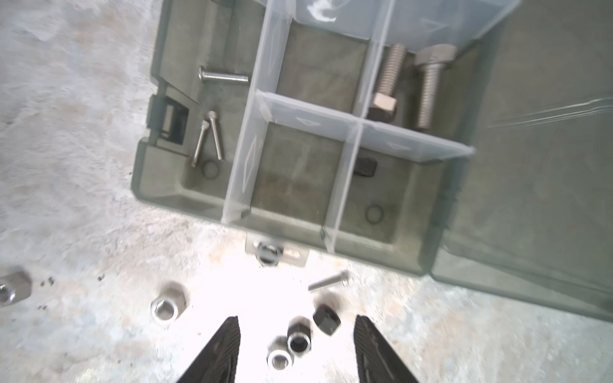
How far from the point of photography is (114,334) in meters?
0.20

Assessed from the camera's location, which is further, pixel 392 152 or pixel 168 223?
pixel 168 223

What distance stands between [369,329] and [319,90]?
6.25 inches

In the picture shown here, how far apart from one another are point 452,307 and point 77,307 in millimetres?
341

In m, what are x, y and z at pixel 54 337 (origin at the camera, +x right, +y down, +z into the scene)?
(-0.231, 0.117, 0.204)

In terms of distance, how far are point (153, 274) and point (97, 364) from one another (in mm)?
104

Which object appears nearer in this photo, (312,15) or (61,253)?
(312,15)

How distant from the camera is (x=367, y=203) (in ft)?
0.59

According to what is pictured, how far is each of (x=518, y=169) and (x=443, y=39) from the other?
0.11 meters

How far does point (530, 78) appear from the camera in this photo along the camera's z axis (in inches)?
6.58

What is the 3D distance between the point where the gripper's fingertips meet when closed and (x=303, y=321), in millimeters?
111

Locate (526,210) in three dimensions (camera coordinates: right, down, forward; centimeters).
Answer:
(19.0, 0.4, 17.6)

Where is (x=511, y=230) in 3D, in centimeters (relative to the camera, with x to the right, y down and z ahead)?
(18.0, 1.9, 17.9)

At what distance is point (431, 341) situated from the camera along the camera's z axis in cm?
19.1

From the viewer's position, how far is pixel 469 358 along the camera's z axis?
19.1cm

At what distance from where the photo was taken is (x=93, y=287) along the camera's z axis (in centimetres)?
19.8

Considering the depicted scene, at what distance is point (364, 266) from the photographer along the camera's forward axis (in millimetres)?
187

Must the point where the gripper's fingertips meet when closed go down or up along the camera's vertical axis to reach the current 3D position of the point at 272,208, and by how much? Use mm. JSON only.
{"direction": "up", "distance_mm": 47}

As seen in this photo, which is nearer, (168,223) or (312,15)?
(312,15)

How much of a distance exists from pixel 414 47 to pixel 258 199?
166 millimetres

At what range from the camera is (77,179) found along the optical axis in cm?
18.9

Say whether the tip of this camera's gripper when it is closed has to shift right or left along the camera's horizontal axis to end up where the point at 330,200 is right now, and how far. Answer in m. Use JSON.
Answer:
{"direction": "right", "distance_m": 0.030}

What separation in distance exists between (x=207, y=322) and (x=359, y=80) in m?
0.23

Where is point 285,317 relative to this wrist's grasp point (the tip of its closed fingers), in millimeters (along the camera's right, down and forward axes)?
(-9, 44, 100)

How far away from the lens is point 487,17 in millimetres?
134
